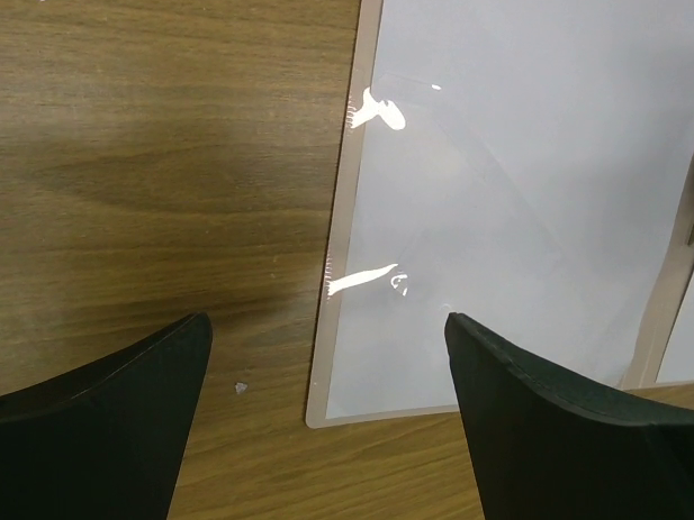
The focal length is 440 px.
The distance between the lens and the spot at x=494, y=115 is 20.9 cm.
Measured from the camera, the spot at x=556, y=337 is 26.2 cm away.
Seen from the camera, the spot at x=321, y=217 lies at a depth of 18.5 cm.
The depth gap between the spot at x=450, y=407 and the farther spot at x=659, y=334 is 6.6 cm.
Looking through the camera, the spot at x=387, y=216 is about 19.8 cm away.
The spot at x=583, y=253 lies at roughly 25.5 cm from the camera.
